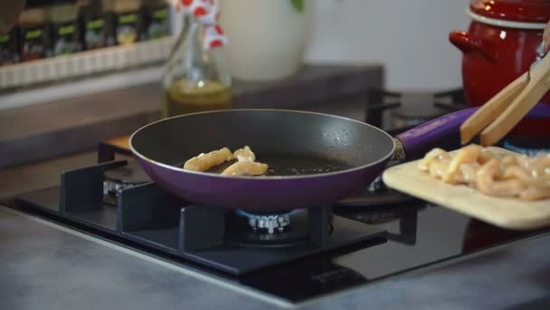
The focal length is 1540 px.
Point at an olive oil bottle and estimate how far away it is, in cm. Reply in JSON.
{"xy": [195, 73], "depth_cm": 212.5}
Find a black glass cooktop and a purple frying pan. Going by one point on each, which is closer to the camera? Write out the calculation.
Black glass cooktop: at (260, 245), depth ≈ 166.6 cm
Purple frying pan: at (287, 151), depth ≈ 185.2 cm
Depths: 166.6 < 185.2
Closer: black glass cooktop
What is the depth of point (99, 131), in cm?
216.6
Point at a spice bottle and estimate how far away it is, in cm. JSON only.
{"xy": [33, 33], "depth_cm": 222.1}
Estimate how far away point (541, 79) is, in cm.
171.2
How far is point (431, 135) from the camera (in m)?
1.755
